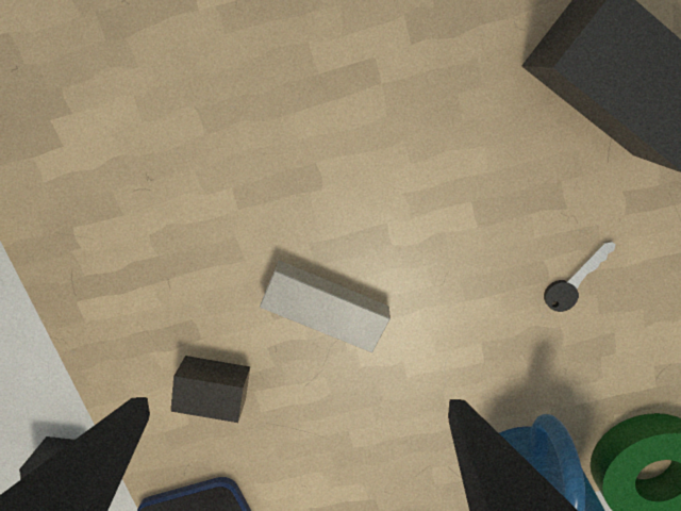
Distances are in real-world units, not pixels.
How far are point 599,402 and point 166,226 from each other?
0.915 ft

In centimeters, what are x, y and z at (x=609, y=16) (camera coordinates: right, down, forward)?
(10.7, -9.5, 21.3)

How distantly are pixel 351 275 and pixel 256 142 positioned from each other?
0.090 metres

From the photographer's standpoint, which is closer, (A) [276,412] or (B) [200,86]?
(B) [200,86]

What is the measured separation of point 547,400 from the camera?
329mm

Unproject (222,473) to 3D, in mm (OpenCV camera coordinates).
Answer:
(-78, 145, 356)

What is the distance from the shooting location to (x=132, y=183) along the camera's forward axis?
0.949ft

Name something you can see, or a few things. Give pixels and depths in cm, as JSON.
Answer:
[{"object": "mug", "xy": [549, 460], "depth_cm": 30.8}, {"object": "block", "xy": [210, 389], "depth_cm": 30.7}, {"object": "key", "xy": [569, 286], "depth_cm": 29.8}]

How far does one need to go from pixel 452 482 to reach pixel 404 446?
0.043m

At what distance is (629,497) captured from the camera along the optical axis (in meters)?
0.329

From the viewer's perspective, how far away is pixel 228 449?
1.146 ft

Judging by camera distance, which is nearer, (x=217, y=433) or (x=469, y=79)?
(x=469, y=79)

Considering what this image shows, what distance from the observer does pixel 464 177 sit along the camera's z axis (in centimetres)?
28.3

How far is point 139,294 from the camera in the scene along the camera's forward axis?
312 millimetres

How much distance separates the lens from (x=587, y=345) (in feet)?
1.033

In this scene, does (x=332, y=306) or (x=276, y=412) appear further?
(x=276, y=412)

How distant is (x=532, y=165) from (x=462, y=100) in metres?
0.051

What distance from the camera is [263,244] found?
11.78 inches
